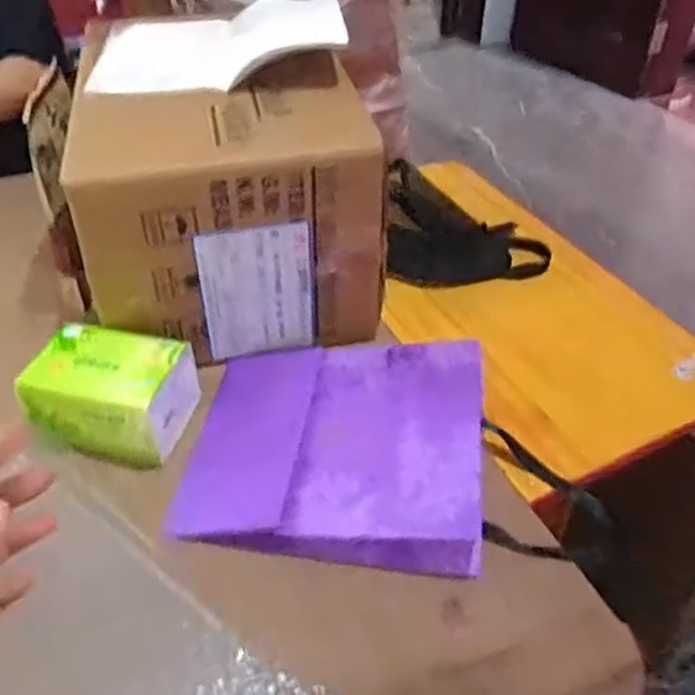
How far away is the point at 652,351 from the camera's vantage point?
79.5cm

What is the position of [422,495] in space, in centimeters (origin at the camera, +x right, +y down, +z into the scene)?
(6.1, 11.6, 59.1)

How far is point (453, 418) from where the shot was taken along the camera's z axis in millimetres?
628

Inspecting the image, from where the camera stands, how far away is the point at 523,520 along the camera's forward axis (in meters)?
0.636

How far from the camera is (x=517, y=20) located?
263.8 cm

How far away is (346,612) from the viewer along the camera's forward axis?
580 millimetres

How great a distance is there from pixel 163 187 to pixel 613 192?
196.3 centimetres

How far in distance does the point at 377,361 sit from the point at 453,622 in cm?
23.8

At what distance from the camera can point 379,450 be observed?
0.621 m

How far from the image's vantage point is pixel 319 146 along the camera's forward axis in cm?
61.9

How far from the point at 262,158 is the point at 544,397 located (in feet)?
1.252

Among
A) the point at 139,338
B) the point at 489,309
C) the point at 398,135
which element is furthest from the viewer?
the point at 398,135

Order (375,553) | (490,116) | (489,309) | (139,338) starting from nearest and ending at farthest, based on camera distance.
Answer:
(375,553)
(139,338)
(489,309)
(490,116)

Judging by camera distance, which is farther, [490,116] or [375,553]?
[490,116]

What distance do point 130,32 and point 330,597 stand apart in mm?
636

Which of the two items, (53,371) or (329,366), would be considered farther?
(329,366)

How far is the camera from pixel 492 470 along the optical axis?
0.667 meters

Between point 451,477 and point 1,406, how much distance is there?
44.6cm

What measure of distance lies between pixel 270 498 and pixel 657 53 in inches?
92.02

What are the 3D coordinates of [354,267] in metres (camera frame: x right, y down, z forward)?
(0.007, -0.083, 0.713)

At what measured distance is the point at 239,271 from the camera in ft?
2.221

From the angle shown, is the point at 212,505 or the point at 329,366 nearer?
the point at 212,505

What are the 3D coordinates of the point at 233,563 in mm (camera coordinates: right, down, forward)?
(-91, 169, 594)
